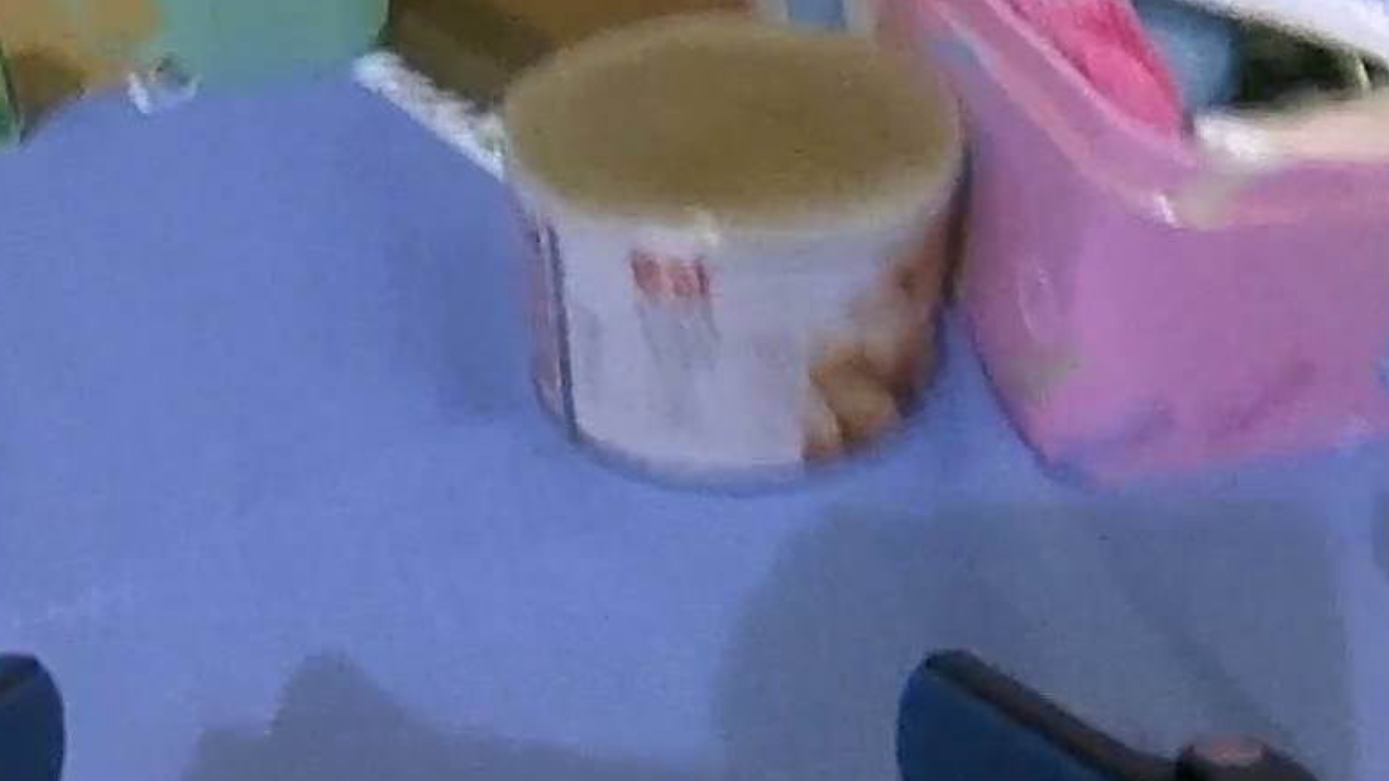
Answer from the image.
Where the lidded tub at <731, 272> is the reference, is the pink biscuit tin at <1362, 309> right or left of it in the photo? Answer in JSON.
Answer:
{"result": "right"}
Is the measured width of the lidded tub at <731, 272> below 3.2cm? Answer in JSON.
Answer:
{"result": false}
